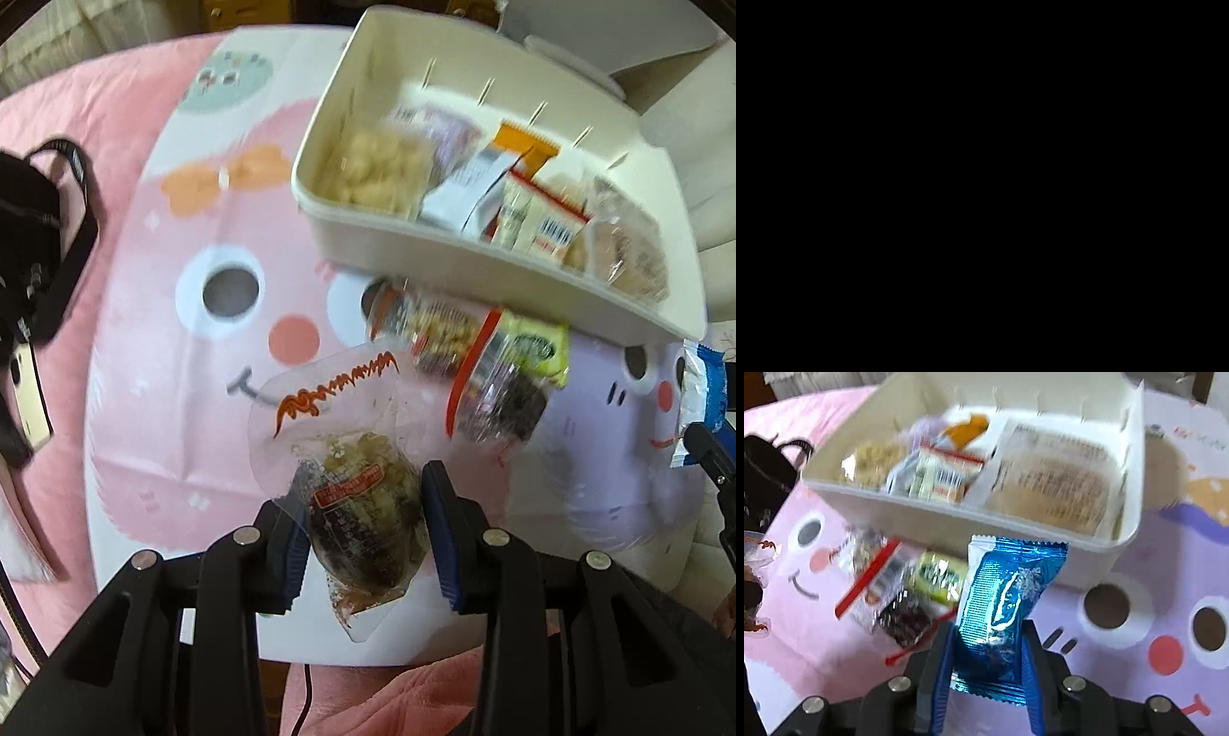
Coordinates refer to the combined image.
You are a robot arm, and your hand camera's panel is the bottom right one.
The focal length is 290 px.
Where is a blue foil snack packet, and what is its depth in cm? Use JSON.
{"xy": [1008, 592], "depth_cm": 11.2}
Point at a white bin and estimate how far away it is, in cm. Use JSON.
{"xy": [966, 514], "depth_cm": 18.0}
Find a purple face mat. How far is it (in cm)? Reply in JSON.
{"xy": [1198, 606], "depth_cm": 19.7}
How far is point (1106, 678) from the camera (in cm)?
18.9
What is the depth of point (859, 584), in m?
0.233
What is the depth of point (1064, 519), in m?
0.194
